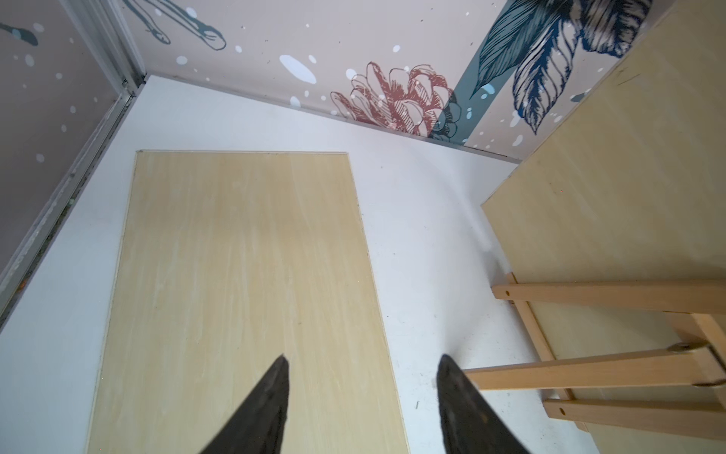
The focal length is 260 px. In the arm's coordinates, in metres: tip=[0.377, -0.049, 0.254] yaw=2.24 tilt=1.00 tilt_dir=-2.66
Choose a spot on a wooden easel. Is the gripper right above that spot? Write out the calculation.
Wooden easel: pixel (659, 363)
Going straight down, the gripper lands at: (304, 371)
Offset right in the picture ≈ 0.232 m
Offset up in the picture ≈ 0.003 m
Picture right, in the arm's axes = (cos(yaw), sin(yaw)) = (cos(2.24), sin(2.24)) = (-0.620, 0.784)
Picture up, in the arm's axes = (-sin(yaw), cos(yaw)) = (-0.784, -0.620)
Move = offset right · picture right + offset up · picture up = 0.232 · (-0.620, 0.784) + 0.003 · (-0.784, -0.620) = (-0.146, 0.180) m
New position = tip + move = (0.377, -0.049) + (-0.146, 0.180) = (0.231, 0.131) m
Length of the move = √((-0.146)² + 0.180²) = 0.232 m
Lined up (within 0.02 m)? 0.232 ≥ 0.02, so no
